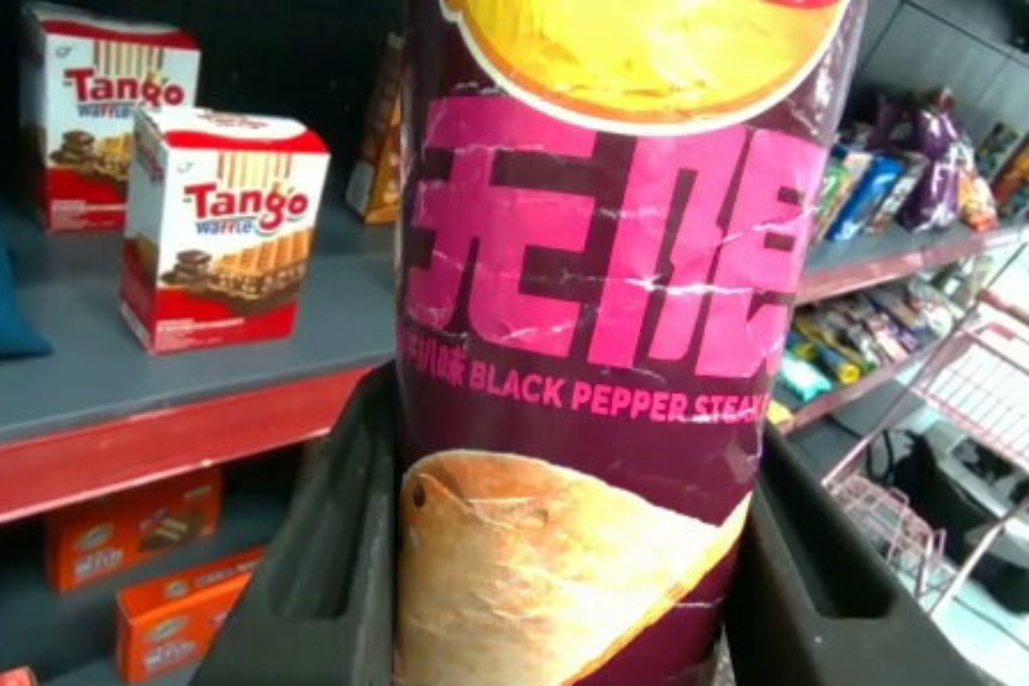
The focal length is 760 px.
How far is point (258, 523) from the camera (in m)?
0.900
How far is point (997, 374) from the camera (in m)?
1.731
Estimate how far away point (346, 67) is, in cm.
71.9
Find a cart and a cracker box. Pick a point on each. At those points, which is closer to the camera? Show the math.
Cart: pixel (995, 348), depth: about 168.1 cm
Cracker box: pixel (229, 169), depth: about 41.1 cm
Compare the depths: 41.1 < 168.1
Closer to the camera: cracker box
